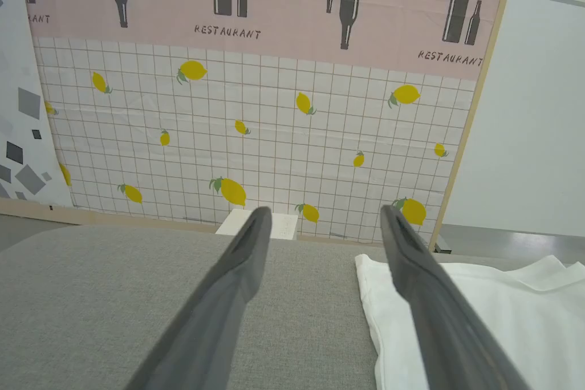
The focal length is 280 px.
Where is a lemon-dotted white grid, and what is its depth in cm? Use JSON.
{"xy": [287, 161], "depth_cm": 88.4}
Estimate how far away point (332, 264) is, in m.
0.370
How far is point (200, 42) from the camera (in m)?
0.753
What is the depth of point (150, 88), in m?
0.810
